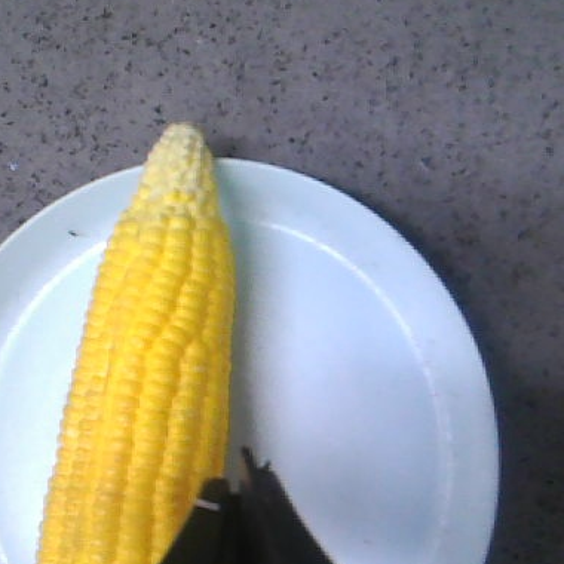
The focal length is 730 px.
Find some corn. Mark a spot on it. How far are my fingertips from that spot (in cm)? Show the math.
Where the fingertips would meet: at (247, 532), depth: about 11.7 cm
Corn: at (141, 441), depth: about 19.7 cm
Forward = object depth - fingertip depth = 19.7 - 11.7 = 8.0 cm
Right of the fingertips: about -2.6 cm
Down from the fingertips: about -0.2 cm
Total distance = sqrt(forward^2 + right^2 + down^2) = sqrt(8.0^2 + (-2.6)^2 + (-0.2)^2) = 8.4 cm
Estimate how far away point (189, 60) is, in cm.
26.0
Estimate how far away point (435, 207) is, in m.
0.233
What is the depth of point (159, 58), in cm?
26.3
